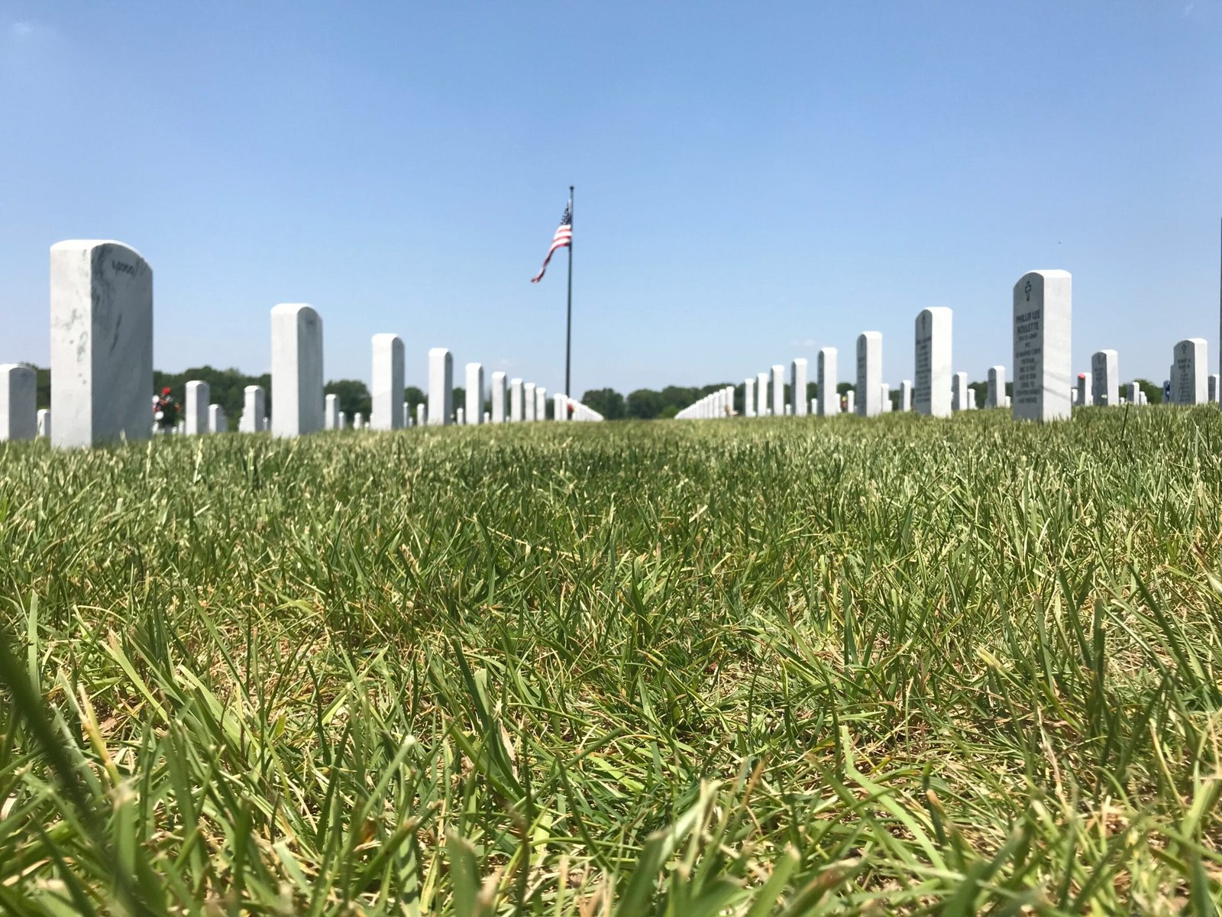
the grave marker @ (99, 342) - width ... 1.0 ft.
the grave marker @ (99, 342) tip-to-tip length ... 2.1 ft.
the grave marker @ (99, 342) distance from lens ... 10.9 ft.
